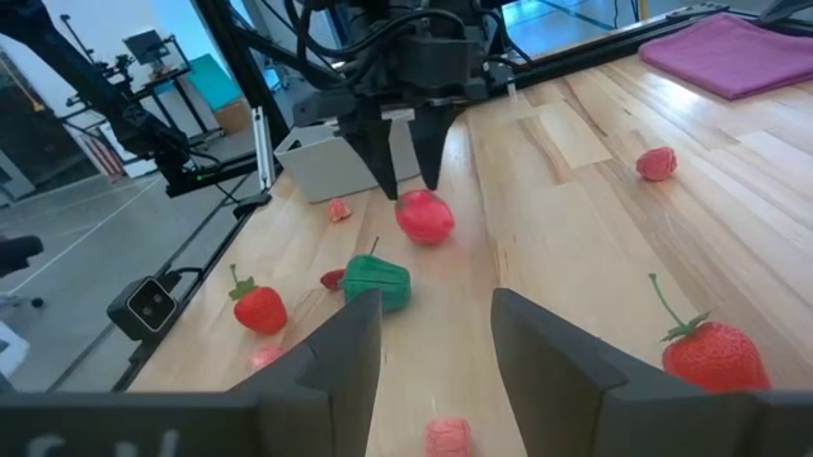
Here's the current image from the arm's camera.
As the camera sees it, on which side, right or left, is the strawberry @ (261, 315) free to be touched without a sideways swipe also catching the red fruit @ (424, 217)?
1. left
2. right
1
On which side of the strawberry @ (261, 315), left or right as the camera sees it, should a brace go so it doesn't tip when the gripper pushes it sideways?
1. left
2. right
1
